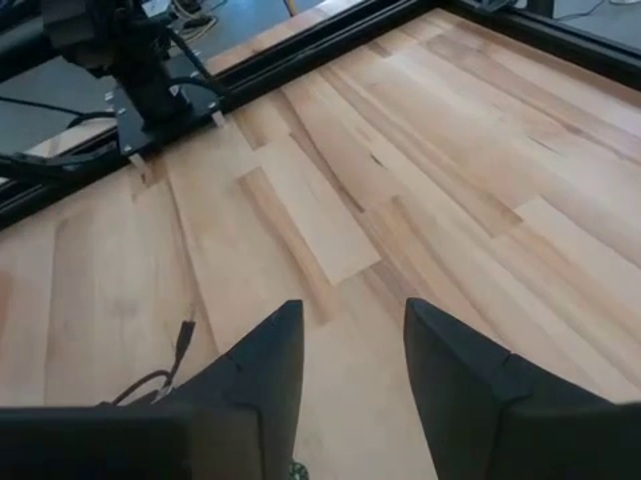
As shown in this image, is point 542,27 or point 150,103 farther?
point 150,103

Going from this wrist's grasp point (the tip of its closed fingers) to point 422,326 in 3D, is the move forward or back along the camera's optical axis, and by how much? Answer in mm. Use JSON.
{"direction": "back", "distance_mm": 18}

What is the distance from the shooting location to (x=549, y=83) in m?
0.39

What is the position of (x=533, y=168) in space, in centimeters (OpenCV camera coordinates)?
(16.2, -5.4, 33.0)

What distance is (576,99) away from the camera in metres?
0.37

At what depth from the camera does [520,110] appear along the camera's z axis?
37.8 centimetres

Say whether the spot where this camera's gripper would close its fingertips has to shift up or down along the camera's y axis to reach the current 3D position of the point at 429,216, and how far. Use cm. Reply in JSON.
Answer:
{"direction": "up", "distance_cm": 3.7}

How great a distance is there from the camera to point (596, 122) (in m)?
0.34

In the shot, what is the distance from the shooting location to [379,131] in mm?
414

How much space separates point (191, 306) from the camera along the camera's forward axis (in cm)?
33.7

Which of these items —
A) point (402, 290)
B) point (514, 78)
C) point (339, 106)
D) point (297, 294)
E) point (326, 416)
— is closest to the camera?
point (326, 416)

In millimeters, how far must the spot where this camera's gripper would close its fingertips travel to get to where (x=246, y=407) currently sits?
57

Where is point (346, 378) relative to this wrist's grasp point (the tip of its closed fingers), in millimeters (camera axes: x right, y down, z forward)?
(6, 65, 154)

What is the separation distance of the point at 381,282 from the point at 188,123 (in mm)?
317

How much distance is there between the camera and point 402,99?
438 mm

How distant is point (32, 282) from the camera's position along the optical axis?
41.7cm

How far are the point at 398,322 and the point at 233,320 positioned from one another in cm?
12.1

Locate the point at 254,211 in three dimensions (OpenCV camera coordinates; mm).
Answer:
(-59, -26, 390)

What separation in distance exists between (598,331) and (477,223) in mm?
104

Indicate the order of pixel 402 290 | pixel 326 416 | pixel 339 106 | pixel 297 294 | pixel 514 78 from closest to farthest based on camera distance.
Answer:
pixel 326 416
pixel 402 290
pixel 297 294
pixel 514 78
pixel 339 106

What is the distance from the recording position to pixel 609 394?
0.22 meters

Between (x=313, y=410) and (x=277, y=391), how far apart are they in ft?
0.67

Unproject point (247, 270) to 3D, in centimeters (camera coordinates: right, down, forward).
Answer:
(-5.8, 2.4, 34.6)

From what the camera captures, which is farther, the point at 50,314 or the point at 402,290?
the point at 50,314

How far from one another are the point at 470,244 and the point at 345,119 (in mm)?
205

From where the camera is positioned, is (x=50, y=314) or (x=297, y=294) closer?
(x=297, y=294)

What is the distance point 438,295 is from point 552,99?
22.1 centimetres
